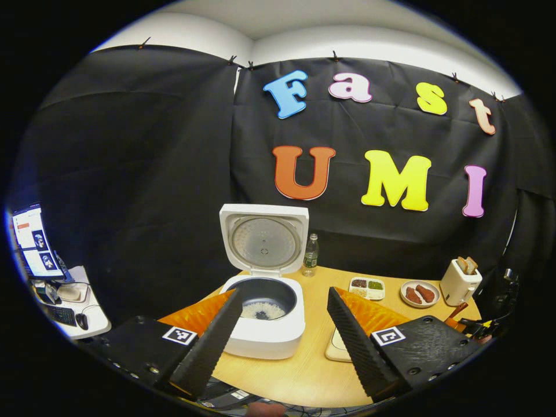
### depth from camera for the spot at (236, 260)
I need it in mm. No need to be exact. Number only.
497

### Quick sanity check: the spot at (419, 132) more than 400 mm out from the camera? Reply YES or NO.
YES

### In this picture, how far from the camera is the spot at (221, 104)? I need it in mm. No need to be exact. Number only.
806

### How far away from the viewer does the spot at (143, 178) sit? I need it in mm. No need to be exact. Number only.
616

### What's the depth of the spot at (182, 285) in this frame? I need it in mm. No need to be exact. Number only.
799

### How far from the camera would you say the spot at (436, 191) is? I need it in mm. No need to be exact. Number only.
602

